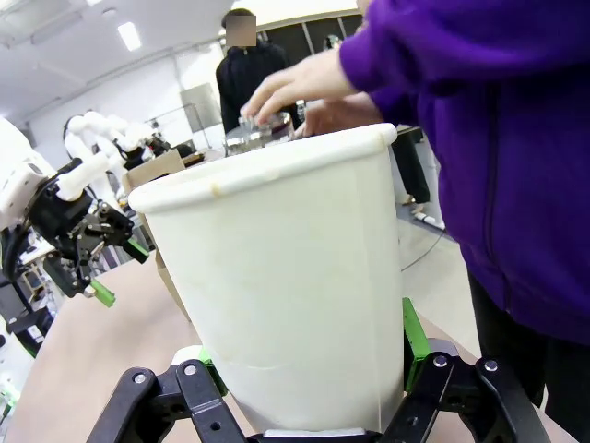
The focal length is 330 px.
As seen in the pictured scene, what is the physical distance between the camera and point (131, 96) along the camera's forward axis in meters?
5.295

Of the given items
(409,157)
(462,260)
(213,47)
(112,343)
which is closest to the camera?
(112,343)

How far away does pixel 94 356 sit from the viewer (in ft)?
1.426

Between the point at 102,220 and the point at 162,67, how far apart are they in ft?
20.105

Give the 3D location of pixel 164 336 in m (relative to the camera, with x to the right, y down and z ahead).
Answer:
(-0.188, 0.154, 0.443)

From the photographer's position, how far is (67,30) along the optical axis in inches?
93.84

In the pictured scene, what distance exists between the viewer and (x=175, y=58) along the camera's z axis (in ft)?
17.637

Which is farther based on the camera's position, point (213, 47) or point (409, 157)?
point (213, 47)

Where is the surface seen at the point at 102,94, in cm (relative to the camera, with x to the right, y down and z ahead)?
(-352.1, -246.6, 510.8)

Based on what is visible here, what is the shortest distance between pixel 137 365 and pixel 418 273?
172.7 centimetres

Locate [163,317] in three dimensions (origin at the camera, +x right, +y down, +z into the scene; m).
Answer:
(-0.207, 0.138, 0.491)

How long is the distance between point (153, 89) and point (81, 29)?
2.924 metres

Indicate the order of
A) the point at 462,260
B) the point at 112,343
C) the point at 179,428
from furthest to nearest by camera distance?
1. the point at 462,260
2. the point at 112,343
3. the point at 179,428

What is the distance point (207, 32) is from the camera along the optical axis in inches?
200.30

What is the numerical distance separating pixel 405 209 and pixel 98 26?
144.49 inches

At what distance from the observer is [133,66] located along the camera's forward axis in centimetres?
515.9

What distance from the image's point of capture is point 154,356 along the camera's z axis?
0.405 m

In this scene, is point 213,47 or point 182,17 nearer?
point 182,17

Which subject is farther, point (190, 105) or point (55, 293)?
point (190, 105)

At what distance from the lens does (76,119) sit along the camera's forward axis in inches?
65.52

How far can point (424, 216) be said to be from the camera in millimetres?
2333

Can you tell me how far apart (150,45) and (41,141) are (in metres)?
2.758

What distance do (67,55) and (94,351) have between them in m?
4.262
